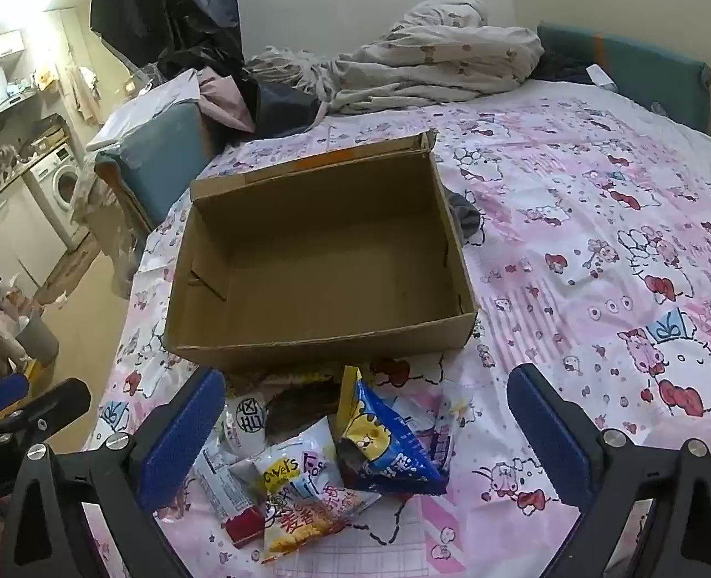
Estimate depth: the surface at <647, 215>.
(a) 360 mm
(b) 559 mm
(a)
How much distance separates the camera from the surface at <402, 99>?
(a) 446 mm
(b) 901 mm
(b)
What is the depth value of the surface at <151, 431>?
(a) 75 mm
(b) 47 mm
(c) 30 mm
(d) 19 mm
(a)
